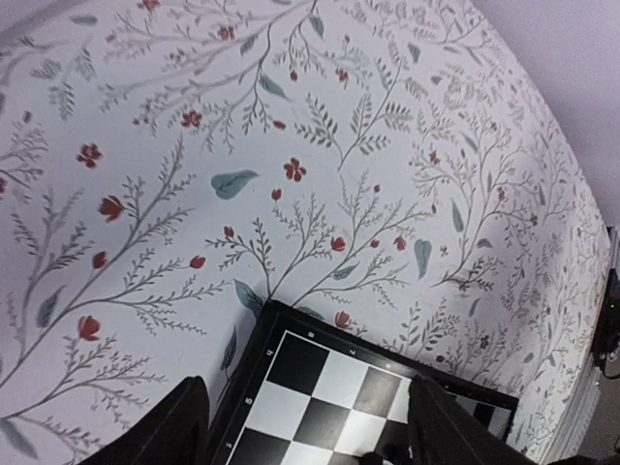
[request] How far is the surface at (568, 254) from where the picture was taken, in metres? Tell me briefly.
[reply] Its depth is about 0.374 meters.
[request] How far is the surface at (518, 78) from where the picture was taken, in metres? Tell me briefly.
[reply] Its depth is about 0.420 meters.
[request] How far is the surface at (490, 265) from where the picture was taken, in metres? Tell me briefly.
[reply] Its depth is about 0.294 meters.
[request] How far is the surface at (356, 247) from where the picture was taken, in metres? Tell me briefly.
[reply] Its depth is about 0.238 meters.
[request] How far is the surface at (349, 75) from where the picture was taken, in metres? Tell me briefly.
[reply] Its depth is about 0.272 meters.
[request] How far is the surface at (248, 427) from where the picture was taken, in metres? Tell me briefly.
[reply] Its depth is about 0.168 meters.
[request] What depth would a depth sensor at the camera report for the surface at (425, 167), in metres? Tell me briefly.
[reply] I'd estimate 0.283 meters.
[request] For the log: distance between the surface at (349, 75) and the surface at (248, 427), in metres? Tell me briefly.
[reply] 0.283 meters or so.
